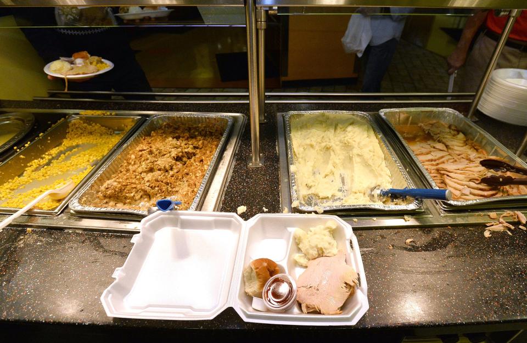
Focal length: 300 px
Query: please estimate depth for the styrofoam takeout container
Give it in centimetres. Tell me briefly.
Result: The depth of the styrofoam takeout container is 55.8 centimetres.
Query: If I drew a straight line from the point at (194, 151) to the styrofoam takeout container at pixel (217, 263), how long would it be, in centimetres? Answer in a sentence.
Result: The estimated distance from the styrofoam takeout container at pixel (217, 263) to the point at (194, 151) is 39.3 centimetres.
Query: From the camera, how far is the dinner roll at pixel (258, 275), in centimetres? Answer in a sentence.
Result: From where the picture was taken, the dinner roll at pixel (258, 275) is about 49.7 centimetres away.
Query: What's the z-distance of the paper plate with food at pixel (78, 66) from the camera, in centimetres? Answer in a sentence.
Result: From where the picture was taken, the paper plate with food at pixel (78, 66) is about 92.9 centimetres away.
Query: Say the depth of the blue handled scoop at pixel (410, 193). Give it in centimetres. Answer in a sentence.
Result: The blue handled scoop at pixel (410, 193) appears at a camera distance of 62.5 centimetres.
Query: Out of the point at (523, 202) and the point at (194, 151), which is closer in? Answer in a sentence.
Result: Comparing the point at (523, 202) with the point at (194, 151), the nearer to the camera is the point at (523, 202).
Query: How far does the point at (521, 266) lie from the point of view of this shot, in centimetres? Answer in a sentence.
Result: The camera is separated from the point at (521, 266) by 56.3 centimetres.
